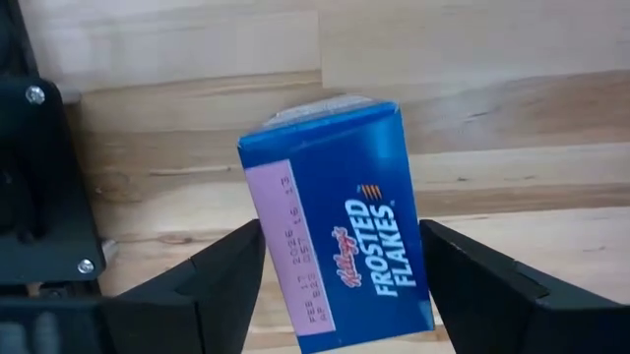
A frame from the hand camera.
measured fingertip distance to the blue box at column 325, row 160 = 4cm
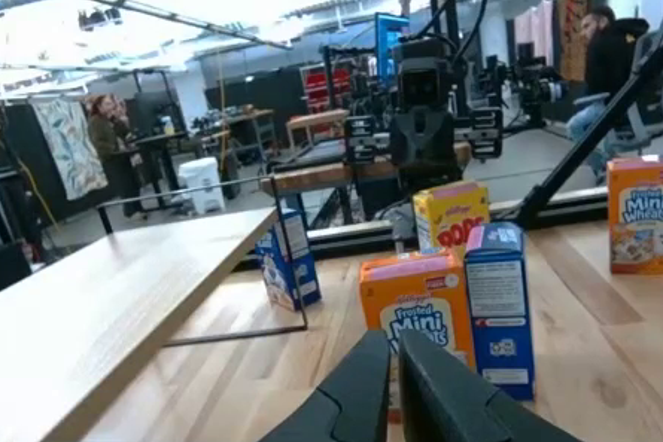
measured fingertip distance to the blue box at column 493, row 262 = 24cm
